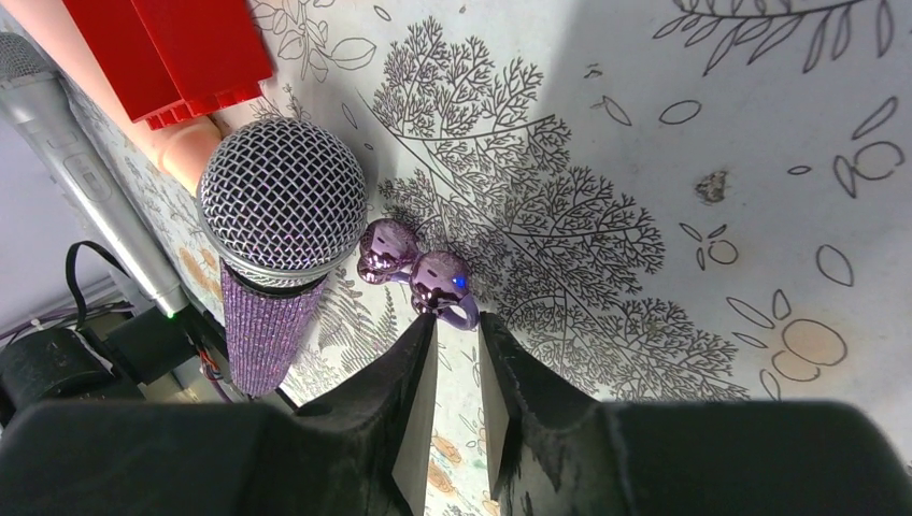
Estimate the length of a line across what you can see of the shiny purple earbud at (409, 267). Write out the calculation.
Physical size ≈ 4.4 cm
Edge pixels: (361, 239), (476, 307)
Apparent size = √((476 − 361)² + (307 − 239)²) = 134 px
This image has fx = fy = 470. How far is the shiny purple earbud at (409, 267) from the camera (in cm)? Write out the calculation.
Depth = focal length × physical size / apparent size = 470 × 4.4 / 134 = 15.4 cm
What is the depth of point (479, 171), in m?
0.125
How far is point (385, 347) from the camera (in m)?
0.217
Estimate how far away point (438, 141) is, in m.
0.129
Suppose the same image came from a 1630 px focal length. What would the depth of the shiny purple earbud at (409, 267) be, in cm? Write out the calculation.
Depth = focal length × physical size / apparent size = 1630 × 4.4 / 134 = 53.5 cm
